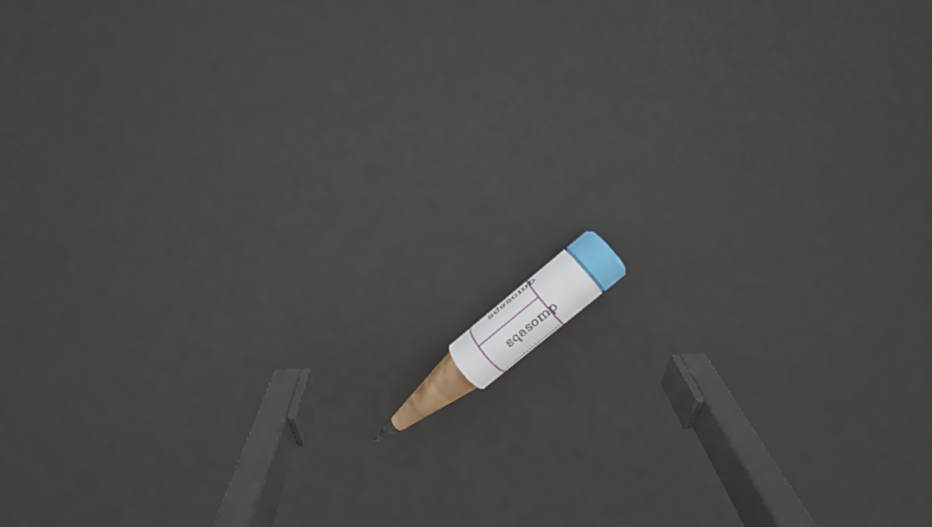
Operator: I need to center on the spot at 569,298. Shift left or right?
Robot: That's right.
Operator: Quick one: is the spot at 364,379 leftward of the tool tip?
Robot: Yep.
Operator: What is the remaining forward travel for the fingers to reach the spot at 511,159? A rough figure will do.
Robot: Estimated 3 centimeters.
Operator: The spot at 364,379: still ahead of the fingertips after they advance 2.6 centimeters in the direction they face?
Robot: Nope.
